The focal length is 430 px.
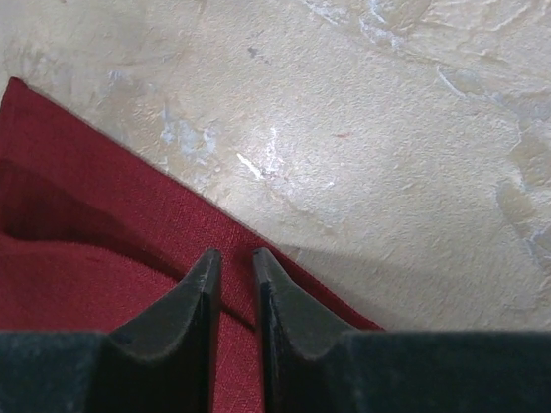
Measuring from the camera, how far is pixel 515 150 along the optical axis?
0.119 m

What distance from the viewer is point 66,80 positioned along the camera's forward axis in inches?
7.38

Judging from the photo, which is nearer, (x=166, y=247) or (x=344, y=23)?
(x=344, y=23)

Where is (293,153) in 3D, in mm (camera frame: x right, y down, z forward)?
(6, -18, 146)

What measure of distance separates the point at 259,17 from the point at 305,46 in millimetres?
20

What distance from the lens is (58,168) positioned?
193 mm

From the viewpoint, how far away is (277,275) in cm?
11.5

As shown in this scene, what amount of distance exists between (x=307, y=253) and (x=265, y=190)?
26 millimetres

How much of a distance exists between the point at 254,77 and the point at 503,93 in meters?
0.075

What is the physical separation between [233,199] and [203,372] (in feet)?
0.263

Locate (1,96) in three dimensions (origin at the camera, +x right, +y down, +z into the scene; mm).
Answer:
(-139, -56, 208)

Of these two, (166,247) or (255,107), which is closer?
(255,107)

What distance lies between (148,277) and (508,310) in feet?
0.420

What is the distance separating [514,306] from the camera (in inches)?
4.82

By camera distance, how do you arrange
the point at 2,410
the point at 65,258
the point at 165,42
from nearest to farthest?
the point at 2,410 < the point at 165,42 < the point at 65,258

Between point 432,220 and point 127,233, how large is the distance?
119 millimetres

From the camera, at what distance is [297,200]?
0.146 m

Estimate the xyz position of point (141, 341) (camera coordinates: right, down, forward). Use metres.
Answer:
(-0.023, 0.023, 0.071)

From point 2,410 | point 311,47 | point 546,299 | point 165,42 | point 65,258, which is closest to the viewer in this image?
point 2,410

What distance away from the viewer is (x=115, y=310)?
0.185 m

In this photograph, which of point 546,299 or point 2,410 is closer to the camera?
point 2,410

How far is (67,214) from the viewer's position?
0.193 m

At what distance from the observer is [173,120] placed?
0.541 feet
